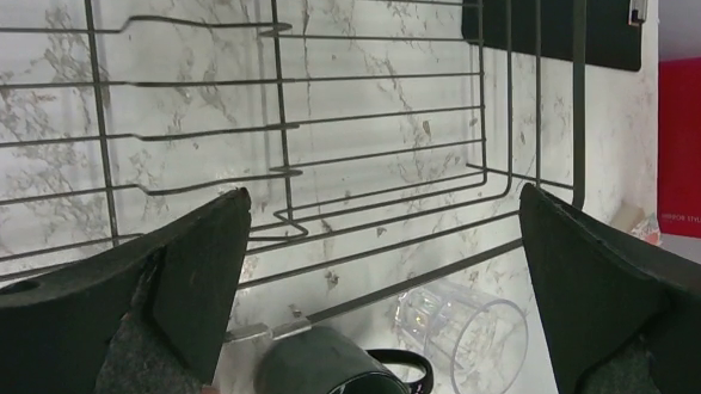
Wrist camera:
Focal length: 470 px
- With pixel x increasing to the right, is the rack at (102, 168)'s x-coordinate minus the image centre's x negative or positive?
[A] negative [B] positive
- [A] negative
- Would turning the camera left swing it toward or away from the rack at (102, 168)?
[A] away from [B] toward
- [B] toward
